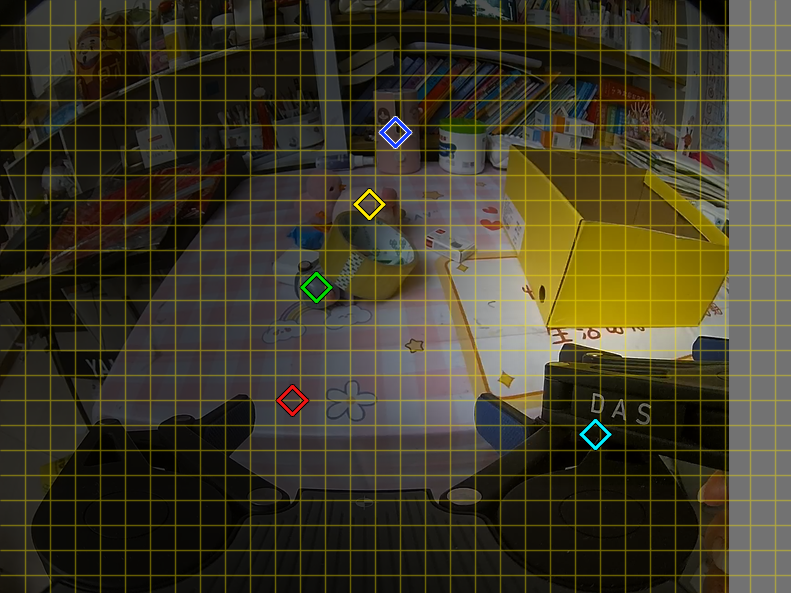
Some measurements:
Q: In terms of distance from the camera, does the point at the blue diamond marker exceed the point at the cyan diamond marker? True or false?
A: True.
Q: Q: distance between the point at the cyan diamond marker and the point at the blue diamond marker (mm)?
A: 607 millimeters.
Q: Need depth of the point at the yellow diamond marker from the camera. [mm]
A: 367 millimeters.
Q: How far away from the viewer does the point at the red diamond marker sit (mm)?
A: 268 millimeters.
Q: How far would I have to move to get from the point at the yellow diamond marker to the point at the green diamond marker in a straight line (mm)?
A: 118 millimeters.
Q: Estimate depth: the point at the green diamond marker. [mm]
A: 321 millimeters.
